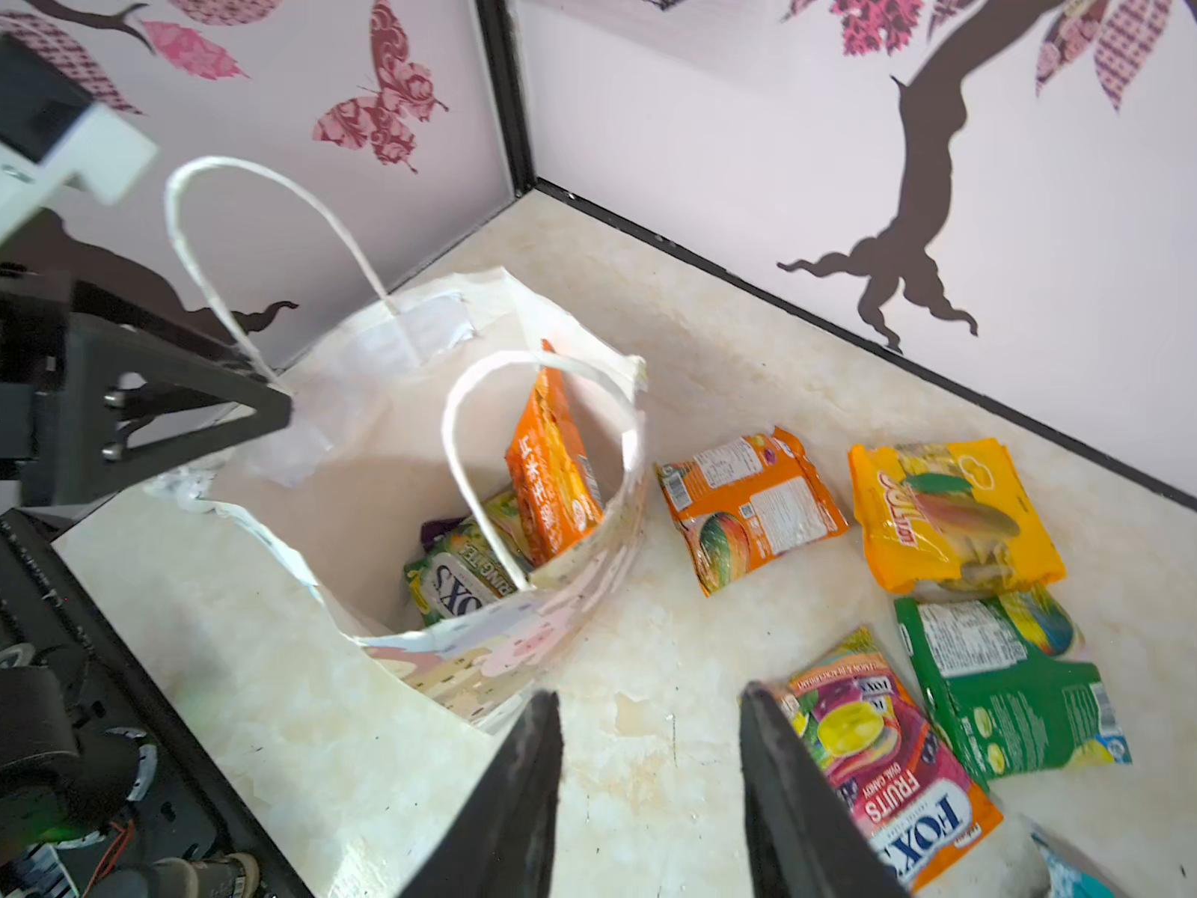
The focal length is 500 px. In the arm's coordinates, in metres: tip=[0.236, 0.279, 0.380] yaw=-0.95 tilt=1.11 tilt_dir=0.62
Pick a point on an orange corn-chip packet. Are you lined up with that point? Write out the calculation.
Orange corn-chip packet: at (545, 469)
Going straight down, the gripper lands at: (642, 802)
Offset right in the image ≈ -0.070 m
Offset up in the image ≈ 0.182 m
Image right, in the arm's axes = (cos(yaw), sin(yaw)) = (cos(-0.95), sin(-0.95)) = (0.582, -0.813)
Image up, in the arm's axes = (-sin(yaw), cos(yaw)) = (0.813, 0.582)
Move = offset right * image right + offset up * image up = -0.070 * (0.582, -0.813) + 0.182 * (0.813, 0.582) = (0.107, 0.163) m
Goal = tip + move = (0.236, 0.279) + (0.107, 0.163) = (0.343, 0.442) m
Length of the move = sqrt(0.107^2 + 0.163^2) = 0.195 m
Lined up (within 0.02 m)? 0.195 >= 0.02, so no
